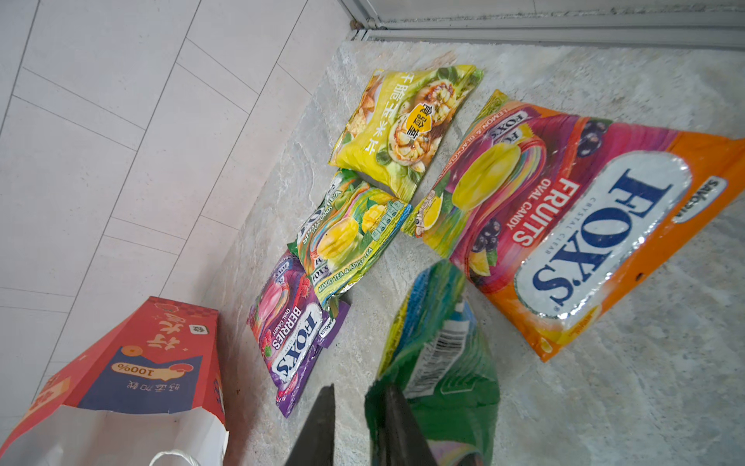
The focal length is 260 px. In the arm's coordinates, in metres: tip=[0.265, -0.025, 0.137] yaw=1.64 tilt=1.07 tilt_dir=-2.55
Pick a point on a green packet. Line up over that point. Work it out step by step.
Green packet: pixel (345, 235)
Where the gripper would land: (486, 380)
Offset right in the image ≈ -0.106 m
Offset up in the image ≈ 0.122 m
Image right, in the arm's axes = (cos(yaw), sin(yaw)) = (cos(1.64), sin(1.64)) = (-0.069, 0.998)
Image up, in the arm's axes = (-sin(yaw), cos(yaw)) = (-0.998, -0.069)
Move = offset right · image right + offset up · image up = -0.106 · (-0.069, 0.998) + 0.122 · (-0.998, -0.069) = (-0.114, -0.114) m
Target = tip + move = (0.265, -0.025) + (-0.114, -0.114) = (0.151, -0.139) m
Length of the move = √((-0.114)² + (-0.114)²) = 0.161 m
Lined up already (within 0.02 m)? 0.161 ≥ 0.02, so no
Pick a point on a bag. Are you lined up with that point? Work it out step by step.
Bag: pixel (565, 201)
Where the gripper would land: (486, 380)
Offset right in the image ≈ 0.071 m
Offset up in the image ≈ 0.095 m
Image right, in the arm's axes = (cos(yaw), sin(yaw)) = (cos(1.64), sin(1.64)) = (-0.069, 0.998)
Image up, in the arm's axes = (-sin(yaw), cos(yaw)) = (-0.998, -0.069)
Move = offset right · image right + offset up · image up = 0.071 · (-0.069, 0.998) + 0.095 · (-0.998, -0.069) = (-0.100, 0.064) m
Target = tip + move = (0.265, -0.025) + (-0.100, 0.064) = (0.165, 0.039) m
Length of the move = √((-0.100)² + 0.064²) = 0.119 m
Lined up (within 0.02 m)? 0.119 ≥ 0.02, so no
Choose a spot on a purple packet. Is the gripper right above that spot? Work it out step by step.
Purple packet: pixel (293, 327)
Where the gripper would land: (486, 380)
Offset right in the image ≈ -0.196 m
Offset up in the image ≈ 0.044 m
Image right, in the arm's axes = (cos(yaw), sin(yaw)) = (cos(1.64), sin(1.64)) = (-0.069, 0.998)
Image up, in the arm's axes = (-sin(yaw), cos(yaw)) = (-0.998, -0.069)
Move = offset right · image right + offset up · image up = -0.196 · (-0.069, 0.998) + 0.044 · (-0.998, -0.069) = (-0.030, -0.199) m
Target = tip + move = (0.265, -0.025) + (-0.030, -0.199) = (0.235, -0.224) m
Length of the move = √((-0.030)² + (-0.199)²) = 0.201 m
Lined up (within 0.02 m)? 0.201 ≥ 0.02, so no
